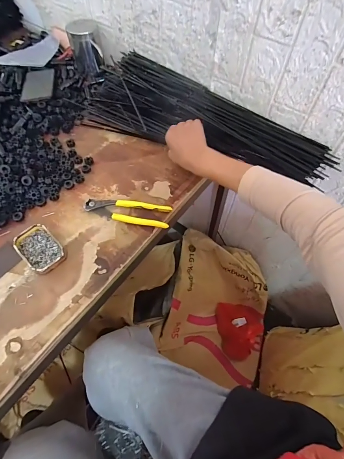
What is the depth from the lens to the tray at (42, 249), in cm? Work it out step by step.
Edges: (23, 231), (54, 267)
Actual size across the line of sight ≈ 8.4 cm
Size in pixels = √((54 − 23)² + (267 − 231)²) = 48 px
Focal length ≈ 270 px
Distance = focal length × actual size / size in pixels = 270 × 8.4 / 48 = 47.2 cm
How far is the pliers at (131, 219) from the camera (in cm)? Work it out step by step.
Edges: (85, 210), (167, 223)
Actual size across the line of sight ≈ 16.1 cm
Size in pixels = √((167 − 85)² + (223 − 210)²) = 83 px
Distance = focal length × actual size / size in pixels = 270 × 16.1 / 83 = 52.4 cm
